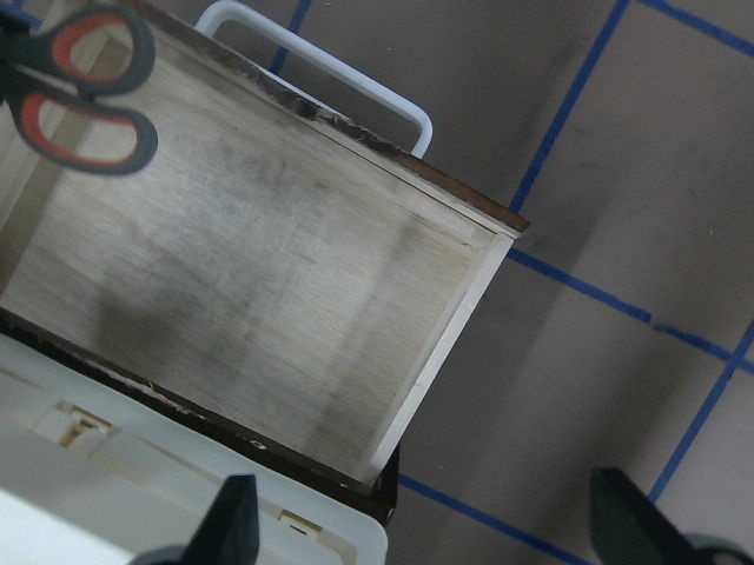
### Which side of the fingers is the scissors at [45, 53] on, and how far over (mm)? No need to be exact. Use signs: + is right.
-185

### Give the vertical distance between the gripper's pointing direction and the scissors at [45, 53] in the hand-mounted camera view. Give it in mm. No need to be exact. Use signs: + is up.
163

### From the tips of the fingers, how far forward along the approach axis is the scissors at [45, 53] (mm)? No need to be exact.
134

